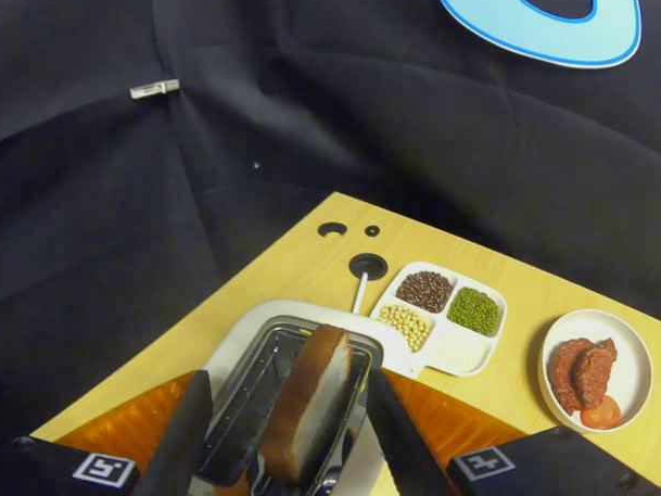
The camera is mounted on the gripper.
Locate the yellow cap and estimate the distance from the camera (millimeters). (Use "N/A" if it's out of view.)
N/A

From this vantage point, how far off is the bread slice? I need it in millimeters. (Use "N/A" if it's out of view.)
Approx. 136 millimetres.

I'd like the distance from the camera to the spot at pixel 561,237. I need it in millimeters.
Approx. 500 millimetres.

